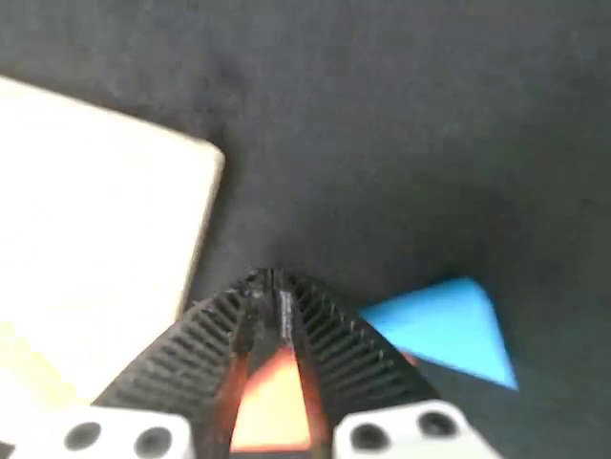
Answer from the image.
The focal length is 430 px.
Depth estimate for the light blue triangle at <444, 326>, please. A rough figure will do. I'd say 12 centimeters.
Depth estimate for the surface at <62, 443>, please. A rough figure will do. I'd say 7 centimeters.
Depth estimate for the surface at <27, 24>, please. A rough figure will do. I'd say 10 centimeters.
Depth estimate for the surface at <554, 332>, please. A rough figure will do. I'd say 13 centimeters.
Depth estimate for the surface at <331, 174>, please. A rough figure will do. I'd say 11 centimeters.
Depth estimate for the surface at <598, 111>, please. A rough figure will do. I'd say 10 centimeters.
